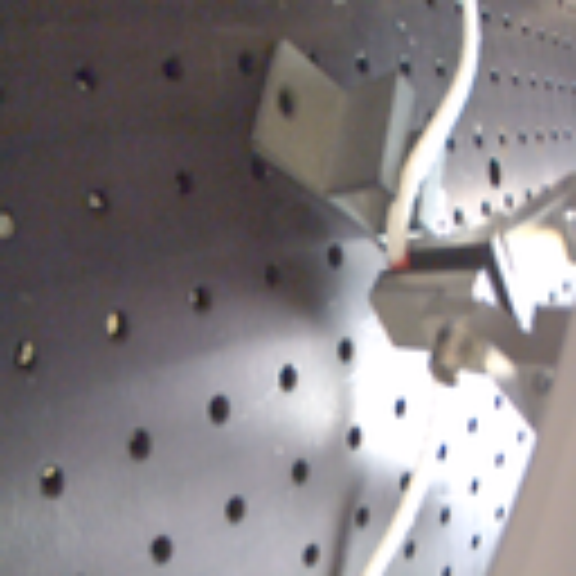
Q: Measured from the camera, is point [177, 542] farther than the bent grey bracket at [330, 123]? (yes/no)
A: no
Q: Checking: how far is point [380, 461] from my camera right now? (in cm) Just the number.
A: 17.0
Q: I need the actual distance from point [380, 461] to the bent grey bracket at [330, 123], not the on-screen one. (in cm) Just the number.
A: 9.3
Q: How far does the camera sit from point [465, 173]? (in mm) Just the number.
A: 199
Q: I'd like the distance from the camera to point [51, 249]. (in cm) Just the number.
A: 10.4
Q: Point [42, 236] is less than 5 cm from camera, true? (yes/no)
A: no
